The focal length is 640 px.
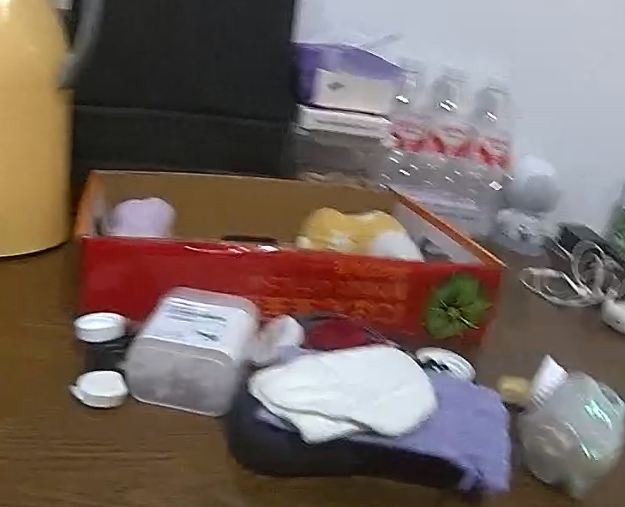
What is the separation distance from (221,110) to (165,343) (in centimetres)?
40.0

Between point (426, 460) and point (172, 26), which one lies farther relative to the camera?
point (172, 26)

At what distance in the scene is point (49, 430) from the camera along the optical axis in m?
0.316

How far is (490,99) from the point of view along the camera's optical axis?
826mm

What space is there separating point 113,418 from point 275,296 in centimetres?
15.6

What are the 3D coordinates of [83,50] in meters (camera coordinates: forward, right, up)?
(0.515, -0.190, 0.183)

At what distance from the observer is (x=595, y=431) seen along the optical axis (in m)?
0.329

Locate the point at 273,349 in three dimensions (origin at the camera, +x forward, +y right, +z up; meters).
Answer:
(0.403, -0.025, -0.061)

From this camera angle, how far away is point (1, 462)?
0.927 ft

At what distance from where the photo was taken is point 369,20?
2.581 ft

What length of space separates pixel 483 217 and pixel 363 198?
25.6 centimetres

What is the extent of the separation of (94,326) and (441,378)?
0.215m

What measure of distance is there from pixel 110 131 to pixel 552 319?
0.505 metres

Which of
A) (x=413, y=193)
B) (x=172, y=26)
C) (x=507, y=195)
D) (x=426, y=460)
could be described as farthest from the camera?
(x=507, y=195)

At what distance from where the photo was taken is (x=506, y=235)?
86.7 cm

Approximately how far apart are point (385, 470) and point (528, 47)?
69.9cm

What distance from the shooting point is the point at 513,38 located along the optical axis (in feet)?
2.690

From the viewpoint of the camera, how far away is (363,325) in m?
0.476

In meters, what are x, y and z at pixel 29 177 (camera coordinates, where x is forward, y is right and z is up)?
(0.528, -0.246, 0.075)

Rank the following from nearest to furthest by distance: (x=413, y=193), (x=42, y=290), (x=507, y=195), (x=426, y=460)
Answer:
(x=426, y=460) < (x=42, y=290) < (x=413, y=193) < (x=507, y=195)

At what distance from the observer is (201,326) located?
1.207 feet

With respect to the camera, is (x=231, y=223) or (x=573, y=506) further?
(x=231, y=223)
